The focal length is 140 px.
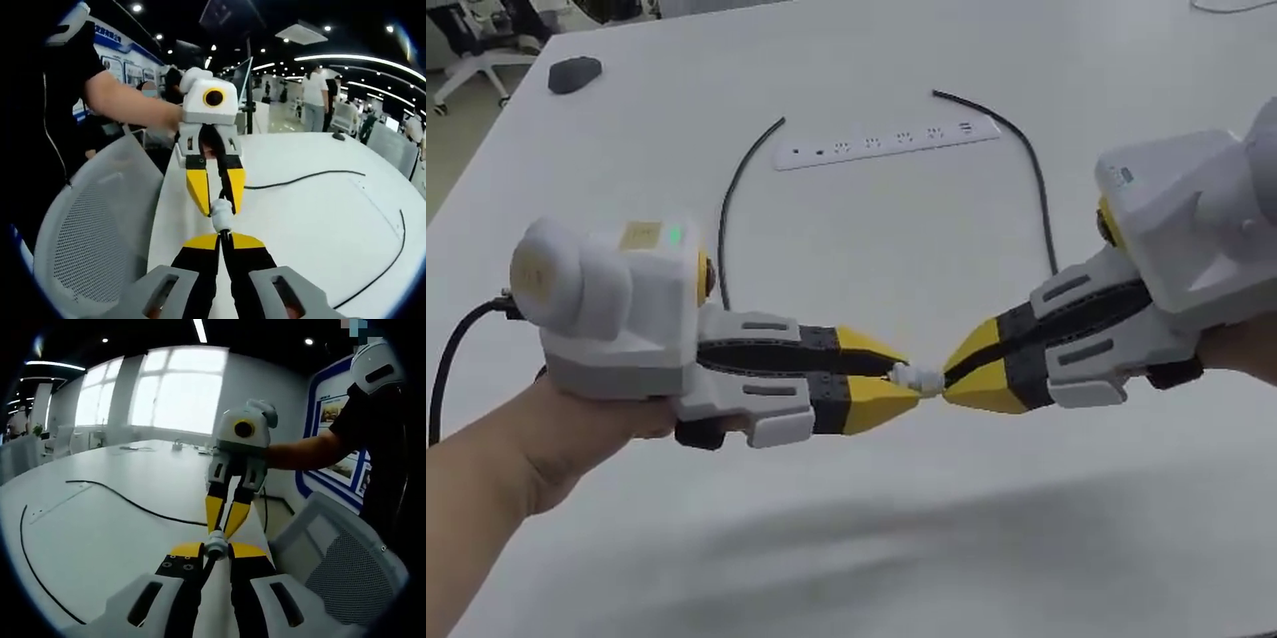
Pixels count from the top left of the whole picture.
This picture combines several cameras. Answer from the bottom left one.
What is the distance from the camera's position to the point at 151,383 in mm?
2074

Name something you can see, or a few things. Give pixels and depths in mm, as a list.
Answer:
- gland [215, 543]: 111 mm

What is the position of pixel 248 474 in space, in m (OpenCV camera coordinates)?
(0.044, -0.006, 0.187)

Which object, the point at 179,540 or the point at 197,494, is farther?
the point at 197,494

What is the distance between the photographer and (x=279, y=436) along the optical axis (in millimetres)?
2117

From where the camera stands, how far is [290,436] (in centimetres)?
208.3

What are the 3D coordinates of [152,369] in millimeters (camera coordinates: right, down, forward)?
(-1264, -2210, 1976)

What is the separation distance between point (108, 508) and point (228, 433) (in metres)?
0.342

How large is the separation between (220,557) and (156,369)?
3141 millimetres

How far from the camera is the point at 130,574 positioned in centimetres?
15.4

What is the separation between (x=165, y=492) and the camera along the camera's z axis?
0.444m

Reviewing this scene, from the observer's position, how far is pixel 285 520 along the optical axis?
1885 mm

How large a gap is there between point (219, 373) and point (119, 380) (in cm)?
223.1

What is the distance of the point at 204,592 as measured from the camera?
0.527ft

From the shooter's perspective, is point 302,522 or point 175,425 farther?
point 175,425

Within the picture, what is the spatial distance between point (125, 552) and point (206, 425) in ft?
7.564

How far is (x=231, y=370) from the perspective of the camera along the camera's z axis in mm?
1885

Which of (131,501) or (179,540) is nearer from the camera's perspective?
(179,540)
